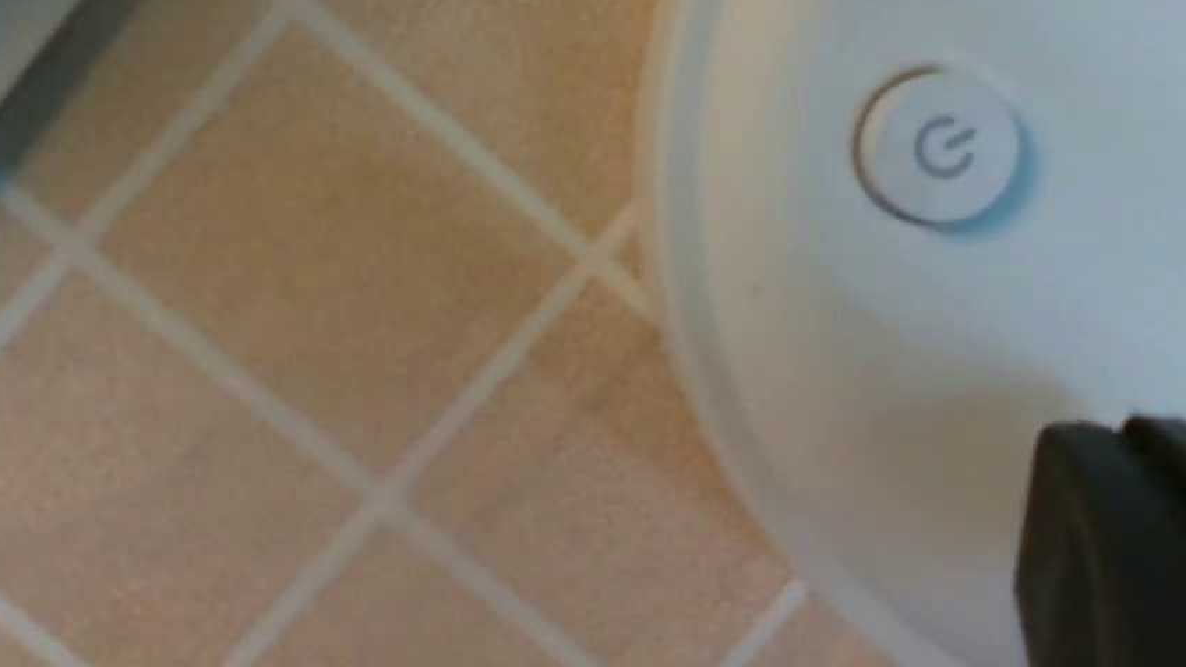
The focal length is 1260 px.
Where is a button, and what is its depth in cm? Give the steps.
Pixel: (938, 152)
Opposite edges: (858, 138), (1020, 156)
Size in the image = sqrt((1020 - 858)^2 + (156 - 138)^2) = 163 px
Real size ≈ 1.6 cm
Depth = focal length * real size / size in the image = 1260 * 1.6 / 163 = 12.4 cm
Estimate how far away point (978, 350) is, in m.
0.121
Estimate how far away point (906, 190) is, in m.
0.118
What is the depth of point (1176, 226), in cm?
12.1
